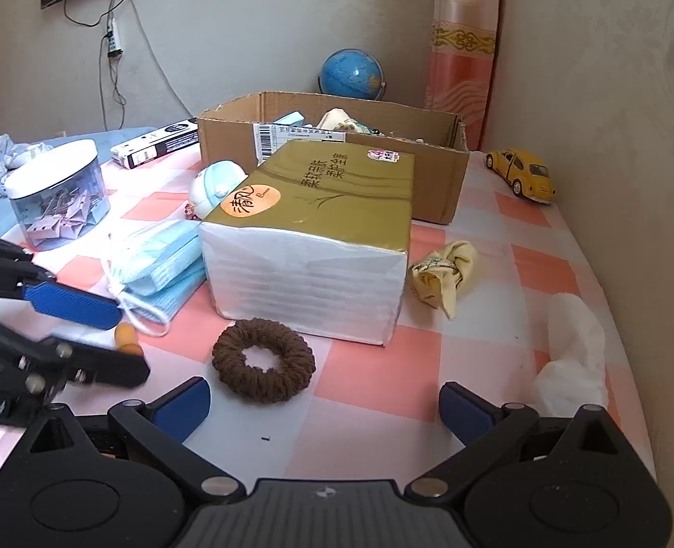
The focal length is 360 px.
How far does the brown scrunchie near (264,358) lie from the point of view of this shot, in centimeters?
16.3cm.
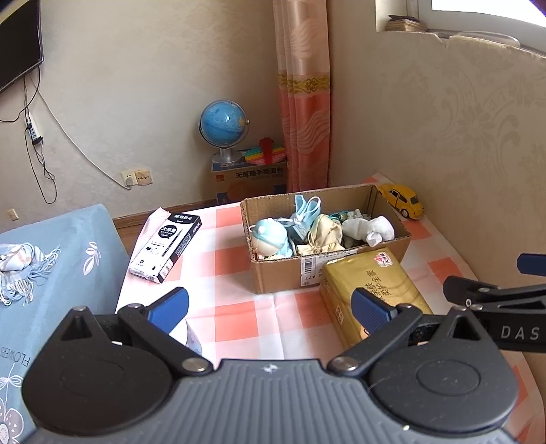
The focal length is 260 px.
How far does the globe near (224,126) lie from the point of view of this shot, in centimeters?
97.3cm.
